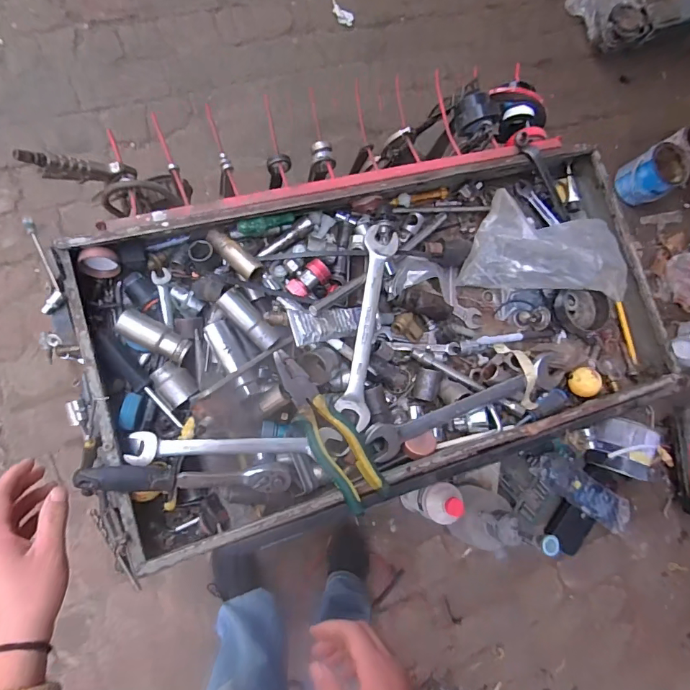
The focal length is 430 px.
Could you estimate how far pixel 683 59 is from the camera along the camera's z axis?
1.524m

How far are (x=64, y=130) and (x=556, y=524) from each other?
1749 millimetres

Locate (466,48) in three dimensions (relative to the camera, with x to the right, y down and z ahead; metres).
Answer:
(0.380, -0.929, 1.358)

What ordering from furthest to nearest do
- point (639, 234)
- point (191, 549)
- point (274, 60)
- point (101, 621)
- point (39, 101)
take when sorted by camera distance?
point (639, 234)
point (274, 60)
point (39, 101)
point (101, 621)
point (191, 549)

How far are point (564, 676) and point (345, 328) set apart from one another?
1.392 meters

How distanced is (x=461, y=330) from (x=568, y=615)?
1.199m

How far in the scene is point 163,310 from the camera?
487mm

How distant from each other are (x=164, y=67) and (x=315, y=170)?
3.048 ft

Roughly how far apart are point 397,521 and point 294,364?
86.8 cm

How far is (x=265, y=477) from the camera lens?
46.2cm

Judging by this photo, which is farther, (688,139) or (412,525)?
(688,139)

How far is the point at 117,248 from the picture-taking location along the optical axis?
47.7 centimetres

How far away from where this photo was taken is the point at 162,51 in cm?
119.2

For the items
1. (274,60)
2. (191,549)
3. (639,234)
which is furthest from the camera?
(639,234)

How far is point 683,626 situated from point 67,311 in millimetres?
1847

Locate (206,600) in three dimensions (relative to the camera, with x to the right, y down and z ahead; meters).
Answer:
(-0.354, 0.653, 1.108)

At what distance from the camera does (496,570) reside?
1236mm

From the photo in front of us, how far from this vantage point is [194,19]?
1.227m

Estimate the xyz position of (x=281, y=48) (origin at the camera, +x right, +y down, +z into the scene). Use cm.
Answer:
(-18.9, -87.7, 128.3)

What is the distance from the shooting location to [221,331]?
0.476 metres

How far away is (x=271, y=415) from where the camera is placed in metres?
0.491

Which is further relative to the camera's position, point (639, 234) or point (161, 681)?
point (639, 234)
